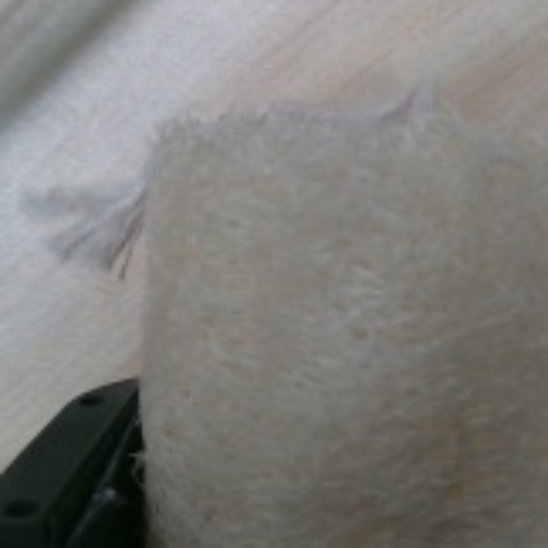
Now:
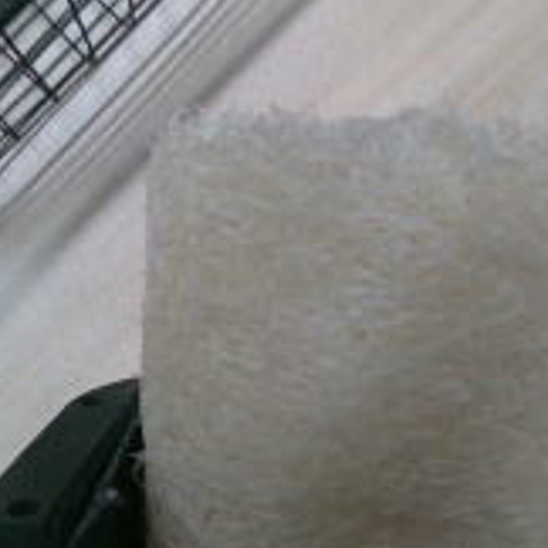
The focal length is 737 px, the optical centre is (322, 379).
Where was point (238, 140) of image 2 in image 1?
moved
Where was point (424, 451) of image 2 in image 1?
moved
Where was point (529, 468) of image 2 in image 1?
moved
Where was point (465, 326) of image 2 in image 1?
moved
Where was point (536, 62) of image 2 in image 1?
out of view
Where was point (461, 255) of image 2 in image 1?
moved
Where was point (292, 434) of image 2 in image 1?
moved
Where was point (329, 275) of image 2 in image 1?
moved
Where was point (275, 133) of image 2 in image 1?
moved
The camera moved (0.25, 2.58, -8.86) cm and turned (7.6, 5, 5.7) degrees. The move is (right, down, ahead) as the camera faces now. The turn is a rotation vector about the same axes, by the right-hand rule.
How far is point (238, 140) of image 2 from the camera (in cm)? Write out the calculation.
In image 1: it moved, so can't triangulate
Depth by eye ≈ 6.8 cm
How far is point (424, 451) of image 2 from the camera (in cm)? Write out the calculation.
In image 1: it moved, so can't triangulate
Depth by eye ≈ 7.1 cm
